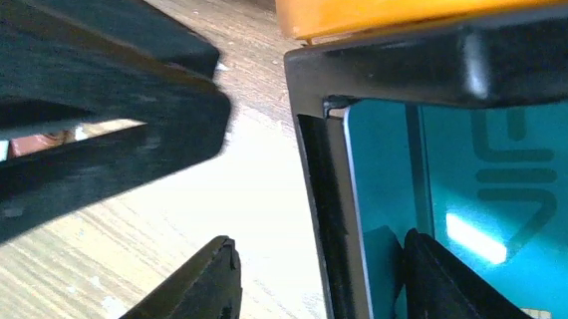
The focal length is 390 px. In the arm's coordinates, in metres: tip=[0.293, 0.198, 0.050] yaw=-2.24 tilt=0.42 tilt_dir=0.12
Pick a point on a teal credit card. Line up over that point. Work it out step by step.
Teal credit card: at (525, 190)
Where the gripper would land: (322, 256)
Gap right in the image ≈ 0.051 m
Gap up in the image ≈ 0.008 m
Image right, in the arm's axes = (cos(yaw), sin(yaw)) = (cos(-2.24), sin(-2.24)) = (-0.620, -0.784)
Image up, in the arm's axes = (-sin(yaw), cos(yaw)) = (0.784, -0.620)
Move = gap right * image right + gap up * image up = 0.051 * (-0.620, -0.784) + 0.008 * (0.784, -0.620) = (-0.025, -0.045) m
Target = tip + move = (0.293, 0.198) + (-0.025, -0.045) = (0.268, 0.153) m
Distance to move = sqrt((-0.025)^2 + (-0.045)^2) = 0.051 m
Already lined up (within 0.02 m)? 0.051 >= 0.02, so no
